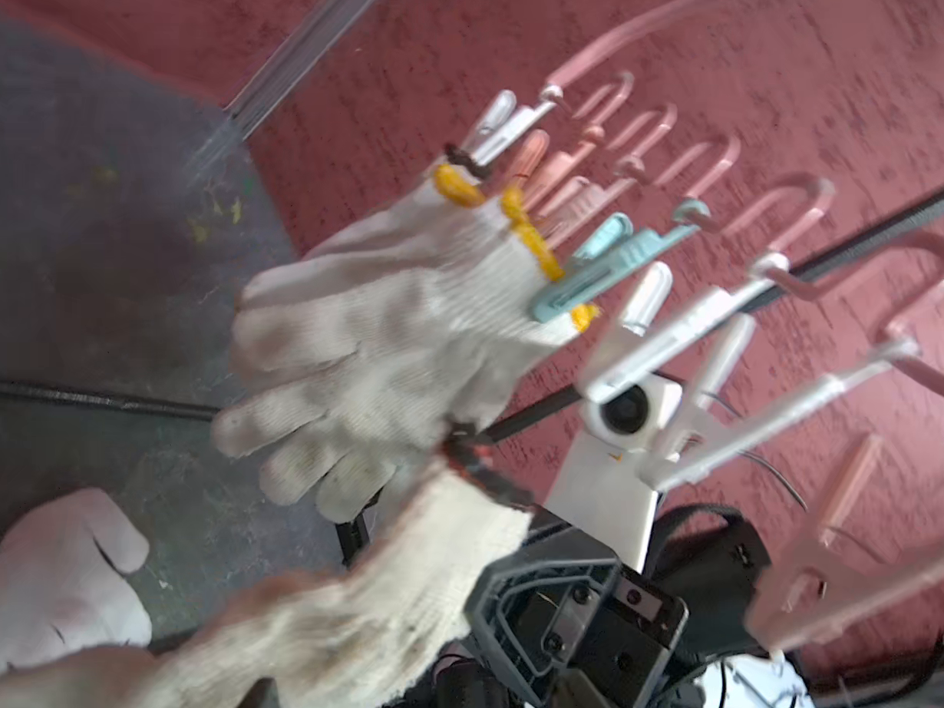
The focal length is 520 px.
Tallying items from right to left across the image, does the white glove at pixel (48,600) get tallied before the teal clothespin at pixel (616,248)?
no
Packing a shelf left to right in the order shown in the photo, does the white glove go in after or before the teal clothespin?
before
